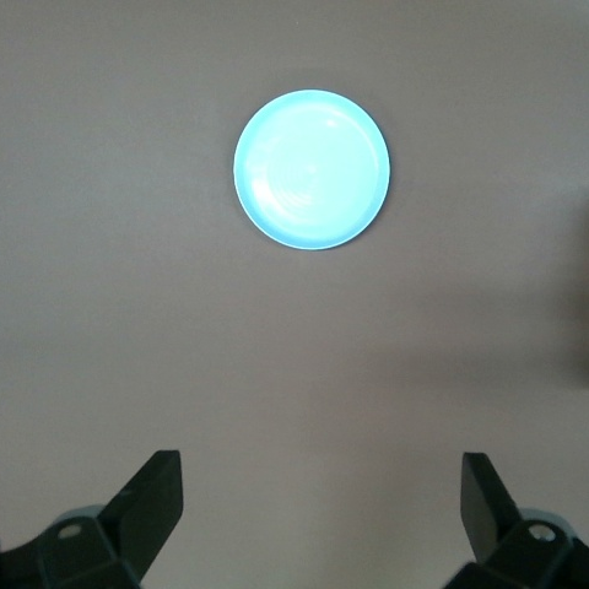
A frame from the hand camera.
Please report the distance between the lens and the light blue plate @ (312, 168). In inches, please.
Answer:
around 22.5 in
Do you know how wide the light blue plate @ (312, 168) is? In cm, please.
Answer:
around 18.7 cm
